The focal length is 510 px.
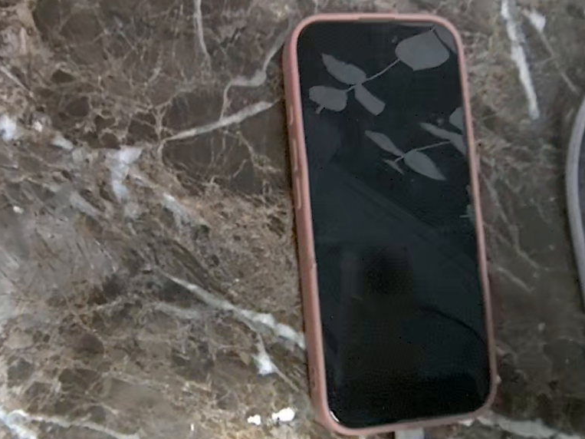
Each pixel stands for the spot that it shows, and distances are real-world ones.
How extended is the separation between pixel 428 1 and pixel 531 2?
0.051 metres

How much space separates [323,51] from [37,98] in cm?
10.9

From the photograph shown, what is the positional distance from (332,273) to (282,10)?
101 mm

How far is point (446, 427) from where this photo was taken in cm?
21.8

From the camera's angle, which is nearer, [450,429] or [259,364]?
[259,364]

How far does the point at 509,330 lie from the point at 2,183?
20.9 cm

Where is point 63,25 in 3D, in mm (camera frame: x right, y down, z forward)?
(-85, -67, 184)

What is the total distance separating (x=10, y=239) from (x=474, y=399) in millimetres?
184

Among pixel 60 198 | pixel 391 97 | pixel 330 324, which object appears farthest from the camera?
pixel 391 97

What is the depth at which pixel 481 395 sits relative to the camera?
0.707ft

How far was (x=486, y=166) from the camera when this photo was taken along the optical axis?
0.245 meters

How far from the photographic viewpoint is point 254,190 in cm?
20.3

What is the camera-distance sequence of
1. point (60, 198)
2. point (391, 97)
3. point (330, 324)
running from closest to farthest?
1. point (60, 198)
2. point (330, 324)
3. point (391, 97)

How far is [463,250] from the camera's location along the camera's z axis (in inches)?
8.73

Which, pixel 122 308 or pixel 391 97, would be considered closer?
pixel 122 308

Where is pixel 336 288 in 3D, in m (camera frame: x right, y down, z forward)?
(0.014, 0.024, 0.198)

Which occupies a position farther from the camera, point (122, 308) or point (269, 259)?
point (269, 259)

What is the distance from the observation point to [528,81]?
25.9 cm

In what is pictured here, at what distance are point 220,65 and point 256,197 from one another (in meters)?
0.050

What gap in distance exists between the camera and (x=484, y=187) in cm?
24.2

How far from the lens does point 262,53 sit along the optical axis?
21.3 centimetres

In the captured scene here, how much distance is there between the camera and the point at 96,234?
177mm

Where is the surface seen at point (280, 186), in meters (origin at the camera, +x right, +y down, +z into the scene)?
(-0.007, -0.011, 0.207)
